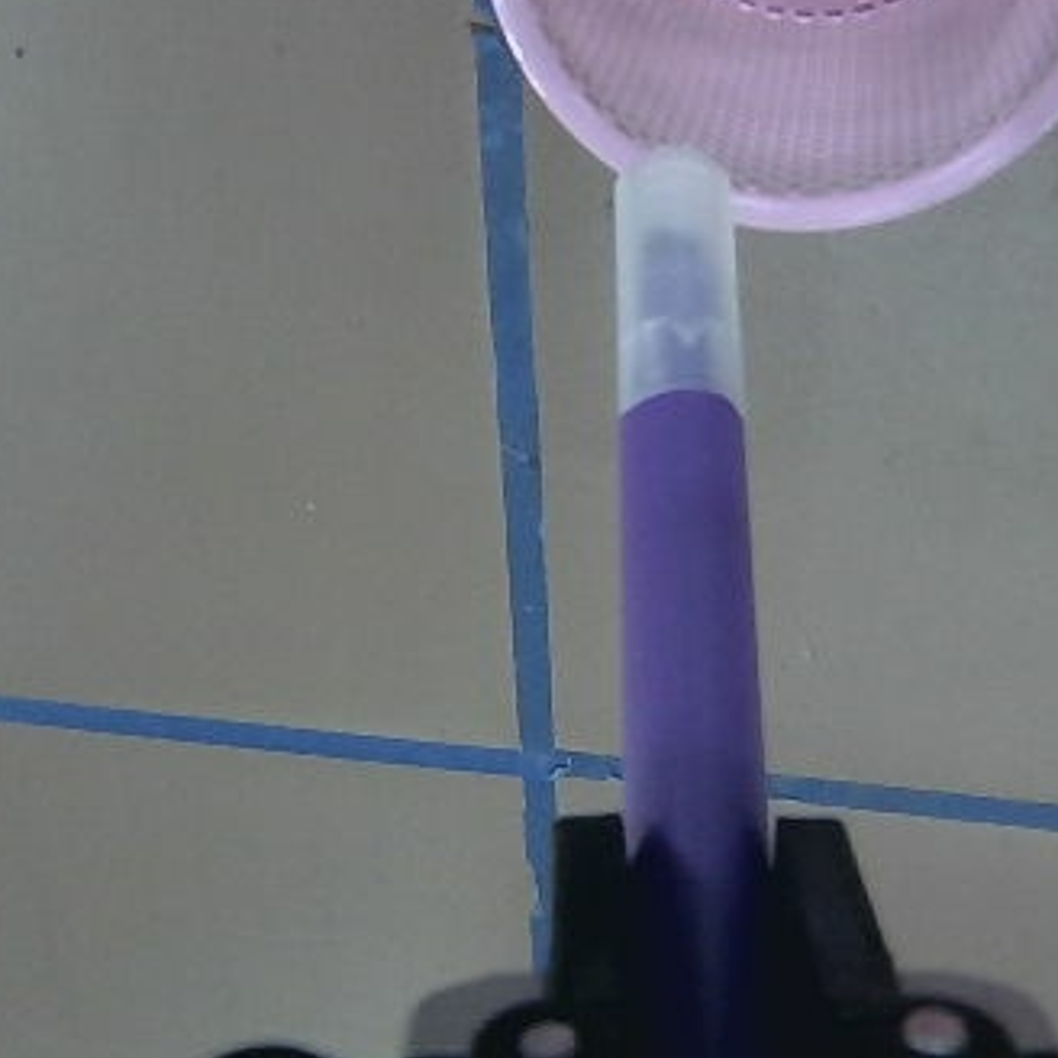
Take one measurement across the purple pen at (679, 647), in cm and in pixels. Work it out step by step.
True span ≈ 1.5 cm
Edges: (619, 649), (755, 645)
Span in the image = √((755 − 619)² + (649 − 645)²) = 136 px
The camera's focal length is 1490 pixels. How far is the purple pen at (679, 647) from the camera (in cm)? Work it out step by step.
Depth = focal length × true span / span in the image = 1490 × 1.5 / 136 = 16.4 cm
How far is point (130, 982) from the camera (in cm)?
49.4
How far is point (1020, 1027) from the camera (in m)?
0.427
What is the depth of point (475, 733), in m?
0.407
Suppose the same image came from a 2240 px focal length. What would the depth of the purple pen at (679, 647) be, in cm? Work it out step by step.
Depth = focal length × true span / span in the image = 2240 × 1.5 / 136 = 24.7 cm
